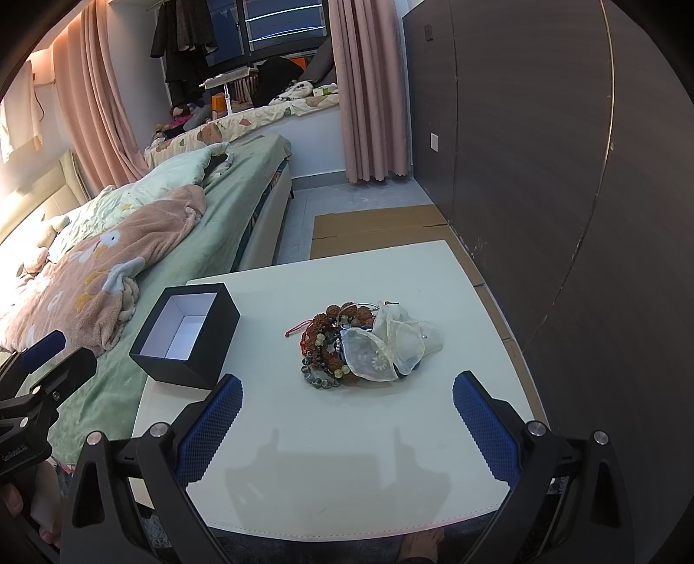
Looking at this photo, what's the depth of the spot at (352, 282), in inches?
14.2 in
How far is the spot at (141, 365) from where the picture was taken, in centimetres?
24.4 cm
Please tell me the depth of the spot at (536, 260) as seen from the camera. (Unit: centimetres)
59.8 cm
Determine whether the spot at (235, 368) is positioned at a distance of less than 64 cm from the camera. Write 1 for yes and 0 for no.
1
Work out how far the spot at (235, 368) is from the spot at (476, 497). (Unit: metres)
0.283 m
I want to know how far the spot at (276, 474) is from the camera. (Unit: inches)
7.7 in
